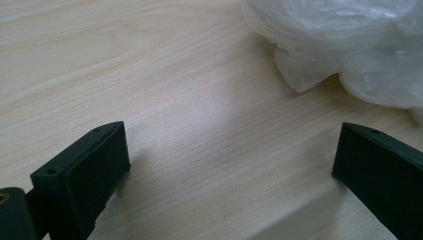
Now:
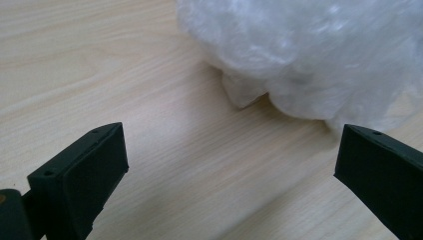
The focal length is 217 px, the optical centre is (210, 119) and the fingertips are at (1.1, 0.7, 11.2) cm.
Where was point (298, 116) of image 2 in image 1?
[381, 103]
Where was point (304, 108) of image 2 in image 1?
[397, 91]
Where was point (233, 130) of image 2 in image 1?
[288, 120]
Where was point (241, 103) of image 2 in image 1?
[302, 86]
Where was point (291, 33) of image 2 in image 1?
out of view
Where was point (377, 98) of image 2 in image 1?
out of view
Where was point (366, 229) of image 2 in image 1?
out of view
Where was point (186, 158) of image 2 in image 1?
[228, 153]
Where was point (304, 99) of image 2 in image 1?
[400, 78]
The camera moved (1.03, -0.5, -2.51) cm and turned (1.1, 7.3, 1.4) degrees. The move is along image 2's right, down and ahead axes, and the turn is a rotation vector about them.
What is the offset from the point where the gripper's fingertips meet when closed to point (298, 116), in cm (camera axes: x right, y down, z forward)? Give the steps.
Same point in image 1: (381, 103)
Lens distortion: small
Corrected for the turn = (381, 103) rotated by (-1.1, -7.3, -1.4) degrees = (340, 105)
Parallax in x = 340 - 298 = 42 px
Pixels from centre = 340 - 210 = 130 px
Depth = (focal length * move right - pixels from centre * move ahead) / parallax = (217 * 1.03 - 130 * (-2.51)) / 42 = (223.51 - (-326.3)) / 42 = 549.81 / 42 = 13.1 cm
Right of the camera = (x - centre x) * depth / focal length = (298 - 210) * 13.1 / 217 = 5.3 cm
Down from the camera = (y - centre y) * depth / focal length = (116 - 119) * 13.1 / 217 = -0.2 cm
Offset = (right, down, depth) - fingertips = (5.3, -0.2, 13.1) - (1.1, 0.7, 11.2) = (4.2, -0.9, 1.9) cm
Would the fingertips close on that exact spot? no
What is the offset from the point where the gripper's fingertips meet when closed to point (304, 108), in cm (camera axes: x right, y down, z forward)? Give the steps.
Same point in image 1: (397, 91)
Lens distortion: small
Corrected for the turn = (397, 91) rotated by (-1.1, -7.3, -1.4) degrees = (352, 94)
Parallax in x = 352 - 304 = 48 px
Pixels from centre = 352 - 210 = 142 px
Depth = (focal length * move right - pixels from centre * move ahead) / parallax = (217 * 1.03 - 142 * (-2.51)) / 48 = (223.51 - (-356.42)) / 48 = 579.93 / 48 = 12.1 cm
Right of the camera = (x - centre x) * depth / focal length = (304 - 210) * 12.1 / 217 = 5.2 cm
Down from the camera = (y - centre y) * depth / focal length = (108 - 119) * 12.1 / 217 = -0.6 cm
Offset = (right, down, depth) - fingertips = (5.2, -0.6, 12.1) - (1.1, 0.7, 11.2) = (4.1, -1.3, 0.9) cm
Would the fingertips close on that exact spot? maybe
